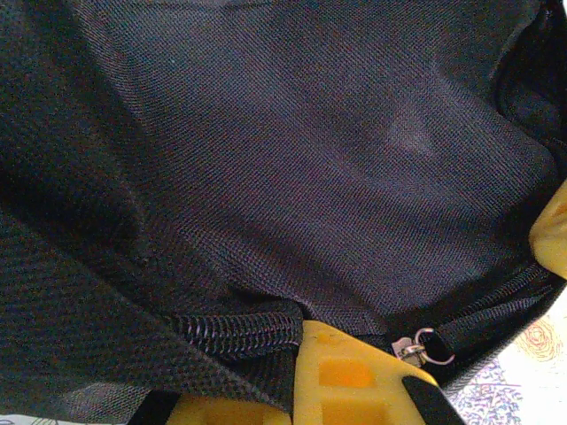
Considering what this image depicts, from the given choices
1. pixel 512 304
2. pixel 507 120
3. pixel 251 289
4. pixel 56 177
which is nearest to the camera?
pixel 56 177

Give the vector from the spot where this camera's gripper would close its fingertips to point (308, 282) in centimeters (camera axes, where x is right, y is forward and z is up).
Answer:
(0.4, 0.4, 1.5)

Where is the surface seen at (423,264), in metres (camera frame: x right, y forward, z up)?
(0.047, 0.118, -0.018)

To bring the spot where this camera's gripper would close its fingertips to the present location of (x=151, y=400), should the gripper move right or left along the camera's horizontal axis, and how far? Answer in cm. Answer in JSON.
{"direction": "left", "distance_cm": 2.5}

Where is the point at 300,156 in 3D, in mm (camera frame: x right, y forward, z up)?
(5, 112, 18)

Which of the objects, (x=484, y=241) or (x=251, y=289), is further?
(x=484, y=241)

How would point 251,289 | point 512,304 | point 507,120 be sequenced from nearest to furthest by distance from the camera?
point 251,289 → point 512,304 → point 507,120

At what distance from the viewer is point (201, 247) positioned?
8.7cm

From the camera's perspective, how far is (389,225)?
4.68 inches

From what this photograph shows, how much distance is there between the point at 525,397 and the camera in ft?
0.63

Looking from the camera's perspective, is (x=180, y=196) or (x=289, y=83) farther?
(x=289, y=83)

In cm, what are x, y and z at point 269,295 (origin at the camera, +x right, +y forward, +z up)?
(-0.4, 9.0, -2.1)

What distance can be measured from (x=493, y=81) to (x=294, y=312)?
12.1 cm

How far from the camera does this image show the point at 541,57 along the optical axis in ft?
0.44

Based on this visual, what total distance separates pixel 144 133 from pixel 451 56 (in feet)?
0.36

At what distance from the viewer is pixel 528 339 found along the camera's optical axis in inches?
8.10

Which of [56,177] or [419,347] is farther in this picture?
[419,347]

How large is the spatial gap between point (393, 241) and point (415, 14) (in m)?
0.08

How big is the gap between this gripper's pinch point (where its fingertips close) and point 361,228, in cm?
4.2

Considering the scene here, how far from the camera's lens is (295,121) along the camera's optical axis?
0.12m

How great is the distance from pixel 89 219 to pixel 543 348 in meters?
0.25

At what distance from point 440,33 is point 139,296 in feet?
0.42

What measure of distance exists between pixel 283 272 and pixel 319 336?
0.81 inches

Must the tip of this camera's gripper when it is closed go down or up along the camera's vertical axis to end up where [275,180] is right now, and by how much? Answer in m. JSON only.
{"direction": "up", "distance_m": 0.044}

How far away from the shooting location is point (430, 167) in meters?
0.13

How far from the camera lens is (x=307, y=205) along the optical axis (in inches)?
4.21

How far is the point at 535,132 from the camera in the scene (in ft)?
0.47
